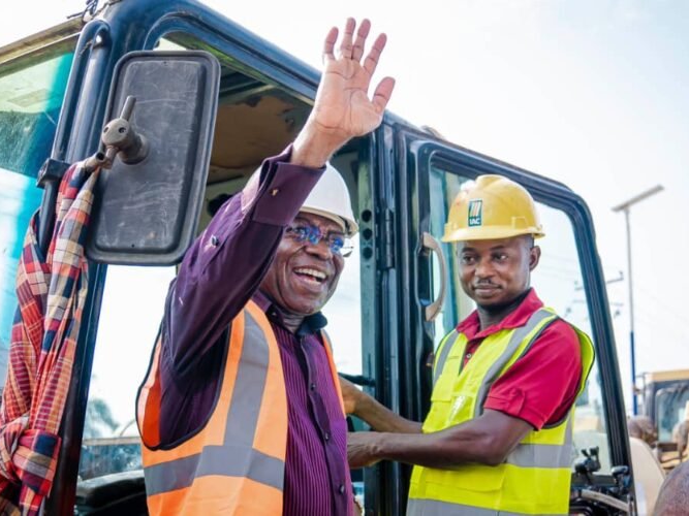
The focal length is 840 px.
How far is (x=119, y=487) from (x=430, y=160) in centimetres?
144

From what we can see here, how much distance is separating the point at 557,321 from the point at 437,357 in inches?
17.0

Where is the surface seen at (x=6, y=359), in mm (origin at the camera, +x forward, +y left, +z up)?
(1872, 749, -226)

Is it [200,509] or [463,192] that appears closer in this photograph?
[200,509]

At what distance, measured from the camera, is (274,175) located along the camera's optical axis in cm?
161

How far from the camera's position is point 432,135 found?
293 centimetres

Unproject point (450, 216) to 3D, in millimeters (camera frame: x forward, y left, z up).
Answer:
(2998, -382, 150)

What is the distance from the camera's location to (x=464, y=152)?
120 inches

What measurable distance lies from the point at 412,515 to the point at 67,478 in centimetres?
127

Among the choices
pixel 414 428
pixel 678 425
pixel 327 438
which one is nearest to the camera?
pixel 327 438

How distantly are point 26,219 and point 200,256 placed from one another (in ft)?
1.91

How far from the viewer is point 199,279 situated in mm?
1635

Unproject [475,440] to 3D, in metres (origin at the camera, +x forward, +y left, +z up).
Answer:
(2.62, -0.41, -0.57)

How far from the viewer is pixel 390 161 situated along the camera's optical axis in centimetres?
275

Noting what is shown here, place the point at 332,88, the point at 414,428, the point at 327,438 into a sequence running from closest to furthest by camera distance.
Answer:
the point at 332,88, the point at 327,438, the point at 414,428

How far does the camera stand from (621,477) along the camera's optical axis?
3357 millimetres

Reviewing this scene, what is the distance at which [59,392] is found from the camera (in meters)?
1.68

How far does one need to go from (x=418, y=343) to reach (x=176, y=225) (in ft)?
4.09

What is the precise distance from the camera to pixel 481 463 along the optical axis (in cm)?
264

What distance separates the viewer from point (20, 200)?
6.63 ft

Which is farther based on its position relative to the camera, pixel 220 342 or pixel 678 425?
pixel 678 425

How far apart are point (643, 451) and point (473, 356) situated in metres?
3.46

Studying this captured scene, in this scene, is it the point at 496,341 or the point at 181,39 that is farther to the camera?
the point at 496,341
